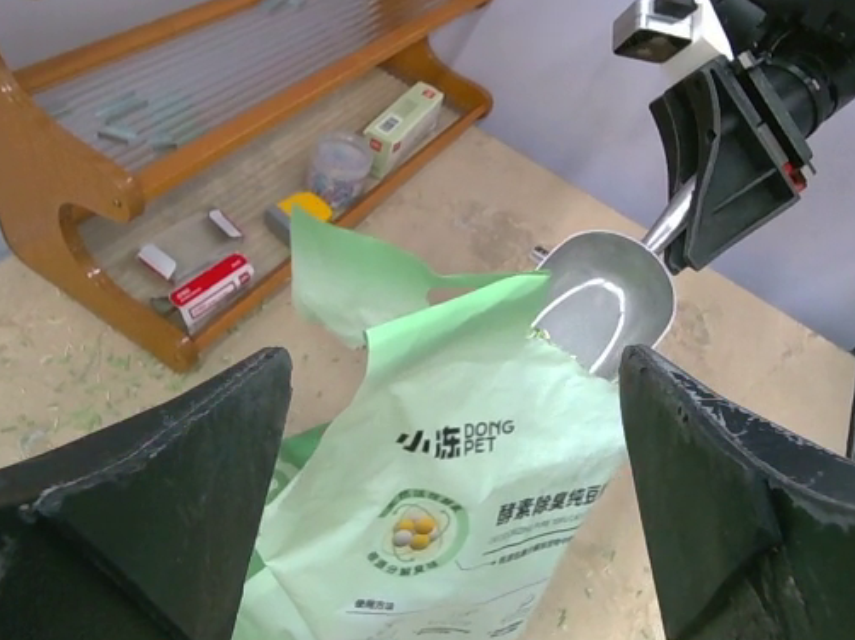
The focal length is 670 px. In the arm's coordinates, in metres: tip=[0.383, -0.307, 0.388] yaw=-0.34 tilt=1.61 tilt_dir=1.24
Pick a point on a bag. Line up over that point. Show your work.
Bag: at (423, 516)
Spot straight below the gripper: (343, 632)
Offset right in the image ≈ 0.026 m
Offset up in the image ≈ 0.038 m
Image right, in the arm's axes = (cos(yaw), sin(yaw)) = (cos(-0.34), sin(-0.34)) = (0.943, -0.333)
Image up, in the arm's axes = (-sin(yaw), cos(yaw)) = (0.333, 0.943)
Move = offset right × image right + offset up × image up = 0.026 × (0.943, -0.333) + 0.038 × (0.333, 0.943) = (0.037, 0.027) m
New position = tip + move = (0.383, -0.307) + (0.037, 0.027) = (0.420, -0.280) m
Length of the move = √(0.037² + 0.027²) = 0.046 m
Lined up before moving (within 0.02 m)? 0.046 ≥ 0.02, so no
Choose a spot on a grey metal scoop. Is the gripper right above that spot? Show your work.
Grey metal scoop: at (612, 290)
Spot straight below the gripper: (343, 632)
Offset right in the image ≈ 0.134 m
Offset up in the image ≈ 0.186 m
Image right, in the arm's axes = (cos(yaw), sin(yaw)) = (cos(-0.34), sin(-0.34)) = (0.943, -0.333)
Image up, in the arm's axes = (-sin(yaw), cos(yaw)) = (0.333, 0.943)
Move = offset right × image right + offset up × image up = 0.134 × (0.943, -0.333) + 0.186 × (0.333, 0.943) = (0.188, 0.131) m
New position = tip + move = (0.383, -0.307) + (0.188, 0.131) = (0.571, -0.176) m
Length of the move = √(0.188² + 0.131²) = 0.229 m
Lined up (within 0.02 m)? 0.229 ≥ 0.02, so no
